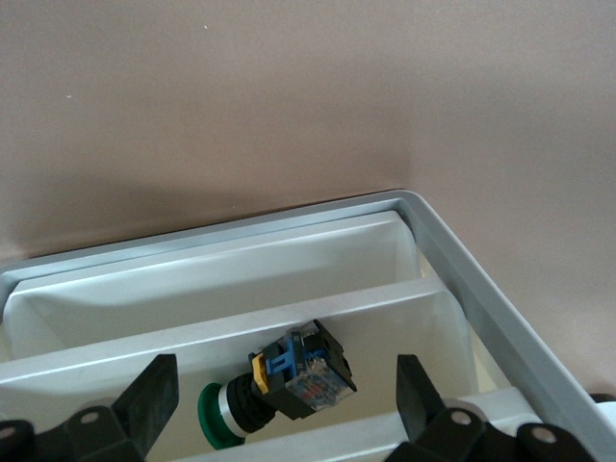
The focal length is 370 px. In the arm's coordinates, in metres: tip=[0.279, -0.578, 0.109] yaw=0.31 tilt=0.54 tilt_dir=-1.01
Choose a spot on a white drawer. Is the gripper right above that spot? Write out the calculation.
White drawer: pixel (231, 327)
Where the gripper would land: (287, 376)
Gap right in the picture ≈ -0.025 m
Gap up in the picture ≈ 0.000 m
Picture right, in the arm's axes = (cos(yaw), sin(yaw)) = (cos(0.31), sin(0.31)) = (0.952, 0.305)
Picture up, in the arm's axes = (-sin(yaw), cos(yaw)) = (-0.305, 0.952)
Move = gap right · picture right + gap up · picture up = -0.025 · (0.952, 0.305) + 0.000 · (-0.305, 0.952) = (-0.024, -0.008) m
New position = tip + move = (0.279, -0.578) + (-0.024, -0.008) = (0.255, -0.586) m
Length of the move = √((-0.024)² + (-0.008)²) = 0.025 m
Lined up (within 0.02 m)? 0.025 ≥ 0.02, so no
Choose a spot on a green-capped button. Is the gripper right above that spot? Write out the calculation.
Green-capped button: pixel (218, 428)
Where the gripper would land: (287, 376)
Gap right in the picture ≈ -0.038 m
Gap up in the picture ≈ -0.047 m
Picture right, in the arm's axes = (cos(yaw), sin(yaw)) = (cos(0.31), sin(0.31)) = (0.952, 0.305)
Picture up, in the arm's axes = (-sin(yaw), cos(yaw)) = (-0.305, 0.952)
Move = gap right · picture right + gap up · picture up = -0.038 · (0.952, 0.305) + (-0.047) · (-0.305, 0.952) = (-0.022, -0.056) m
New position = tip + move = (0.279, -0.578) + (-0.022, -0.056) = (0.257, -0.634) m
Length of the move = √((-0.022)² + (-0.056)²) = 0.060 m
Lined up (within 0.02 m)? 0.060 ≥ 0.02, so no
